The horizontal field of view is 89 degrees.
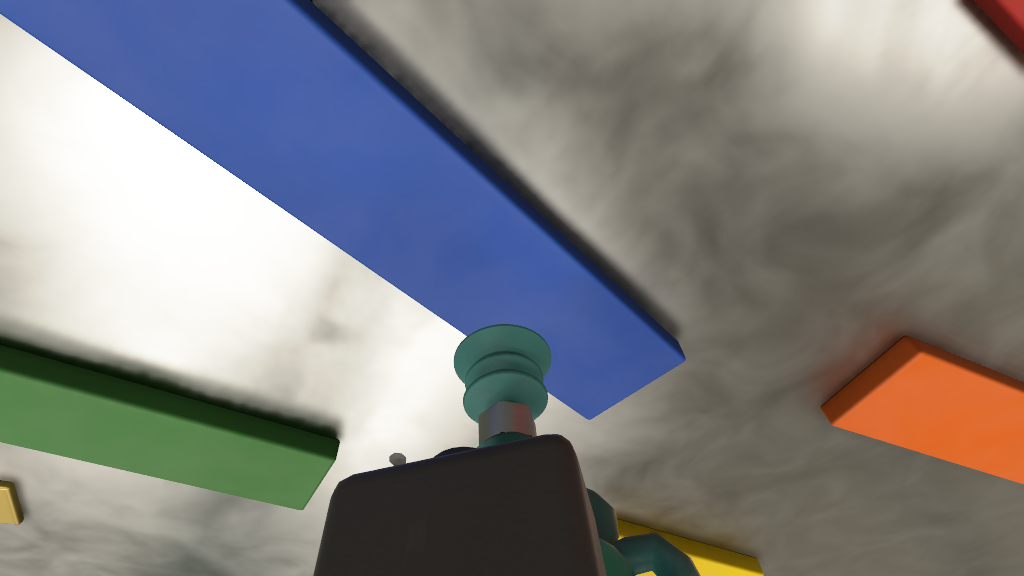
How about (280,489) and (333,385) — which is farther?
(280,489)

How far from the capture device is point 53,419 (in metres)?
0.24

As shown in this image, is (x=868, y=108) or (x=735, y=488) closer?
(x=868, y=108)

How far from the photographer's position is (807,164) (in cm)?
20.4

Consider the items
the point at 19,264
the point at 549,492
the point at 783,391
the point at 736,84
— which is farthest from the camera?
the point at 783,391

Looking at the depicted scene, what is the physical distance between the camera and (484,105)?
0.18m

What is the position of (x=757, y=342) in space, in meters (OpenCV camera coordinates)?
(0.122, 0.027, 0.262)

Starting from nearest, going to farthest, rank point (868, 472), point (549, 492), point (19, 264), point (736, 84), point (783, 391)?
point (549, 492)
point (736, 84)
point (19, 264)
point (783, 391)
point (868, 472)

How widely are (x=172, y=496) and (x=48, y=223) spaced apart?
18.5 cm

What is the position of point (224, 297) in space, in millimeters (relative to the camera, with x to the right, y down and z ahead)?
(-123, 4, 224)

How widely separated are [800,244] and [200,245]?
24.9 cm

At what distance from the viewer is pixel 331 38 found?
0.15 meters

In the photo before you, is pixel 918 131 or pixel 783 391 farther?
pixel 783 391

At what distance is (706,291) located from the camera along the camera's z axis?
0.787 ft

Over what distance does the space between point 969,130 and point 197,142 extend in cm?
27.7

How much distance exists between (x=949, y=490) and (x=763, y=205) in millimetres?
303

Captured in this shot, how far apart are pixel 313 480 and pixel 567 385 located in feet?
0.49

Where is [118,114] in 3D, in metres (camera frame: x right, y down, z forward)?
(-0.132, -0.058, 0.176)

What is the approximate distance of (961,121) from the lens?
0.648ft

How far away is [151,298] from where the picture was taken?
8.75 inches

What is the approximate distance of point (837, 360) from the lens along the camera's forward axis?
0.27 meters

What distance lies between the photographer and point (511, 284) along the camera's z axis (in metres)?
0.21

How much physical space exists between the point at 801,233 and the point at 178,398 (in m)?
0.30
